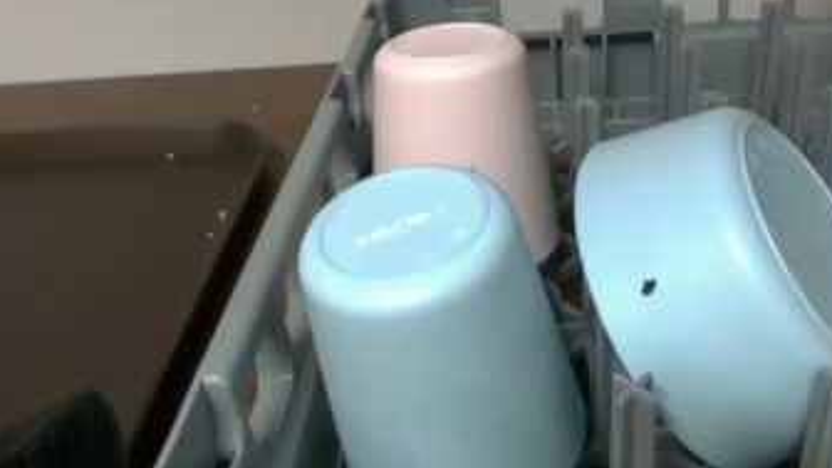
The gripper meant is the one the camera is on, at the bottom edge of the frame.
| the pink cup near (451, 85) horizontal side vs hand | Left. |
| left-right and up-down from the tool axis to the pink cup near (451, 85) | Left by 1.9 centimetres and down by 2.0 centimetres. |
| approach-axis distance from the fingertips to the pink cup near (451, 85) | 19.0 centimetres. |
